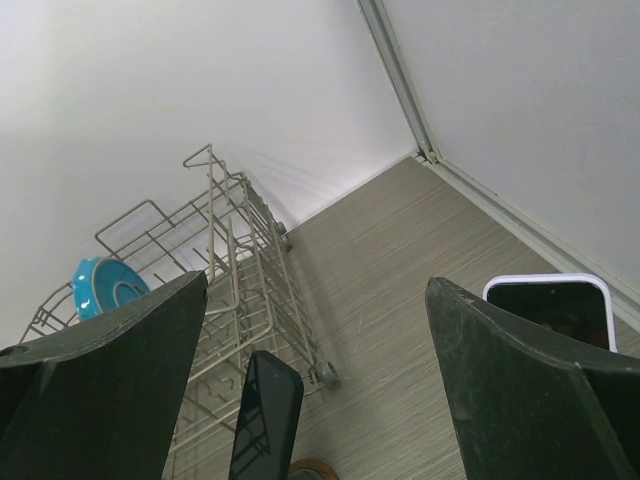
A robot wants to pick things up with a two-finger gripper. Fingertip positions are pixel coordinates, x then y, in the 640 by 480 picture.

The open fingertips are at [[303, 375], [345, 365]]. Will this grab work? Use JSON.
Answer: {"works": true}

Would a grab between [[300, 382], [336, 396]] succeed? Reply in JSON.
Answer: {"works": false, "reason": "slips"}

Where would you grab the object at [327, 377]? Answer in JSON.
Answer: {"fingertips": [[302, 374], [346, 374]]}

